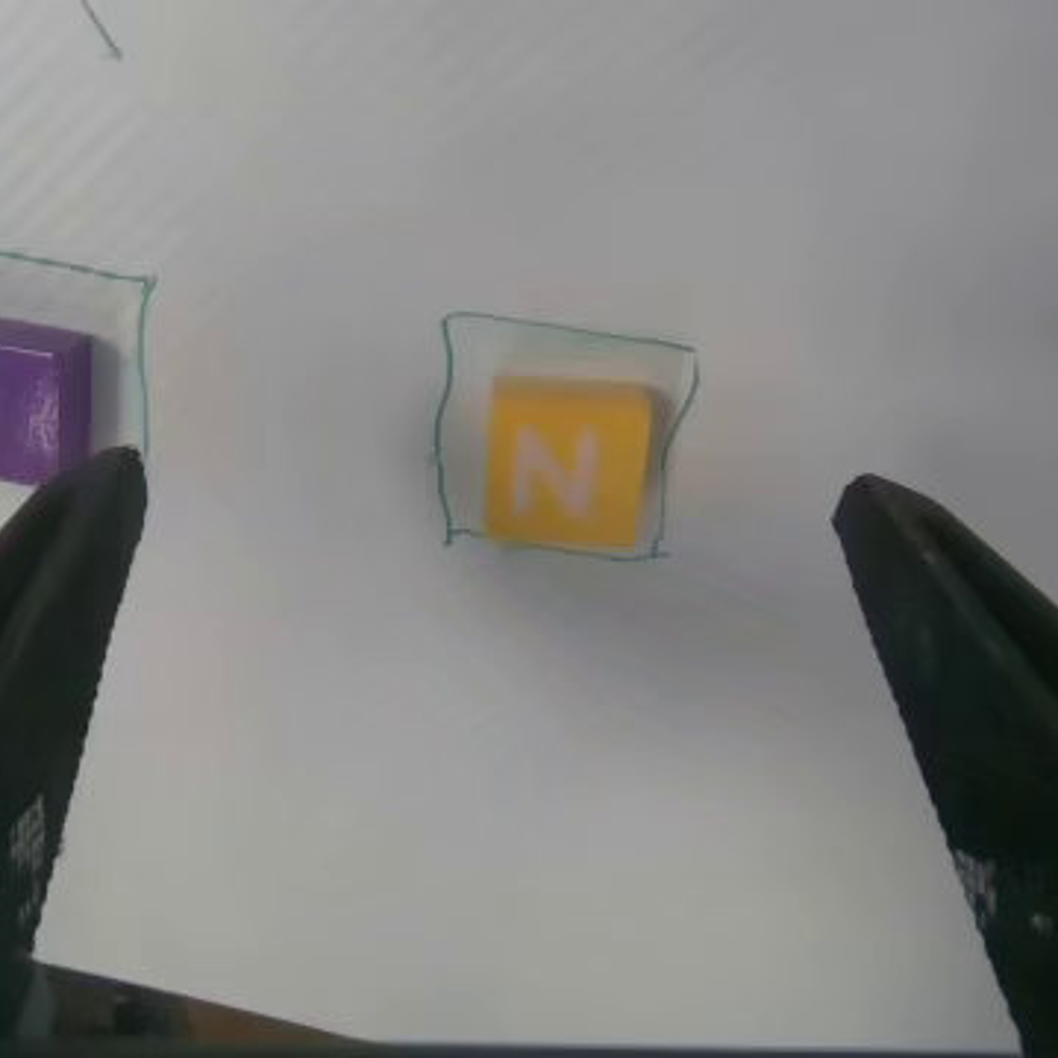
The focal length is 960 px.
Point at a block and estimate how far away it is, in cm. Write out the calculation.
Pixel: (1, 368)
Edge pixels: (0, 476), (4, 318)
Apparent size = sqrt((4 - 0)**2 + (476 - 318)**2) = 158 px
True size ~ 3.1 cm
Depth = focal length * true size / apparent size = 960 * 3.1 / 158 = 18.8 cm
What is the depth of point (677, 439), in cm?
19.2
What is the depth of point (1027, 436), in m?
0.19
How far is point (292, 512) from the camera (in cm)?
20.7
